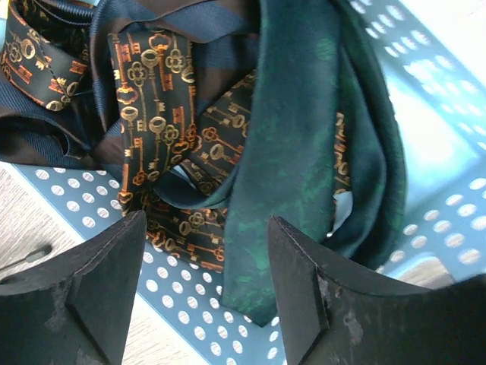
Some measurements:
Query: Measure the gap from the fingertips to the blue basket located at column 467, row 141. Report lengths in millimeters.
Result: 173
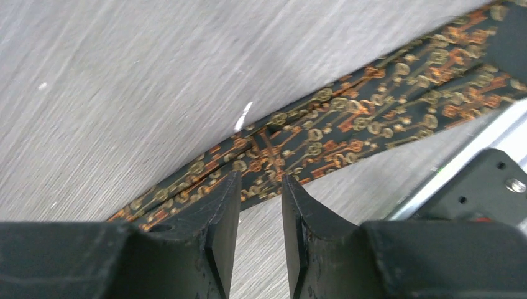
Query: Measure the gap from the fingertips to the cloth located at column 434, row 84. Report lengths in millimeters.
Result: 166
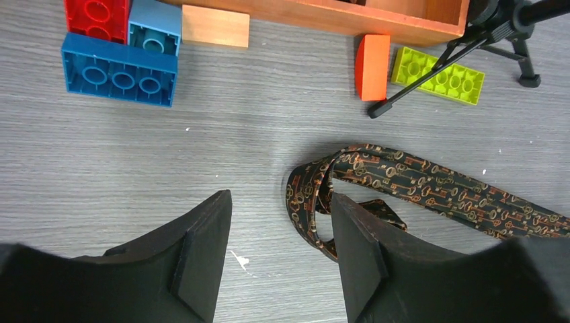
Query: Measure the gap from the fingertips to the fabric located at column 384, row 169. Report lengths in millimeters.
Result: 156
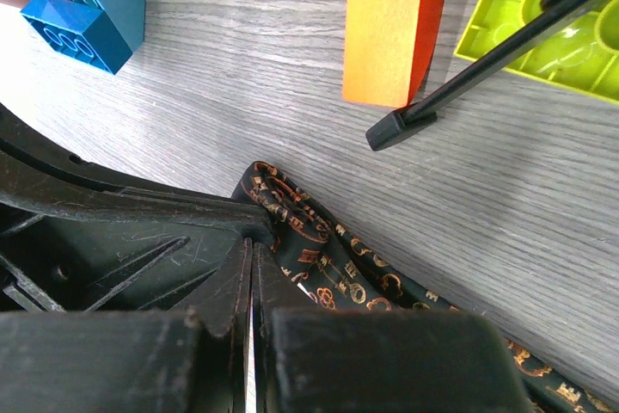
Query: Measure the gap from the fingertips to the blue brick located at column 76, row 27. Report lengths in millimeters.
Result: 161
